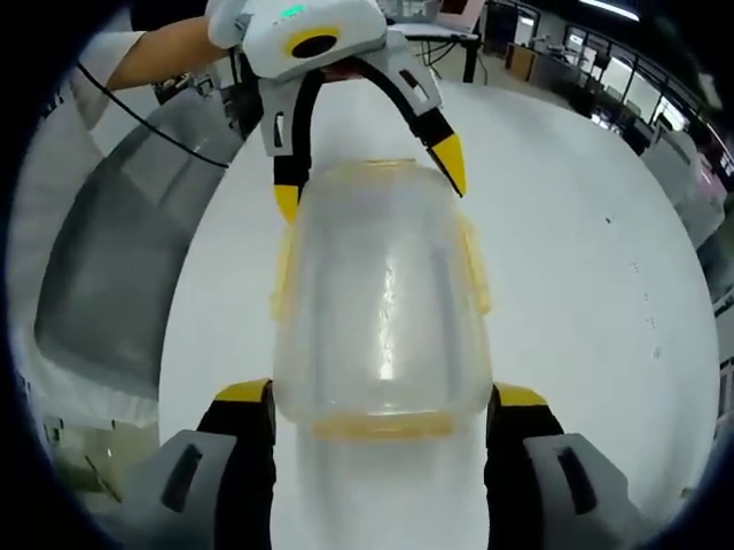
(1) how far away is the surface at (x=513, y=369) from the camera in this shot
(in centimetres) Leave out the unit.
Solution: 16.5
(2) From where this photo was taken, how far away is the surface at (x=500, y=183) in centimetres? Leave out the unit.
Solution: 26.0
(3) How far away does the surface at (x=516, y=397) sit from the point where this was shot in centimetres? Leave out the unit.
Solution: 8.3
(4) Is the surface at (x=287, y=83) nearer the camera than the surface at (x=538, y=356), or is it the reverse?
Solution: surface at (x=287, y=83)
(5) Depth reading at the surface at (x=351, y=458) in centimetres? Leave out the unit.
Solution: 14.2
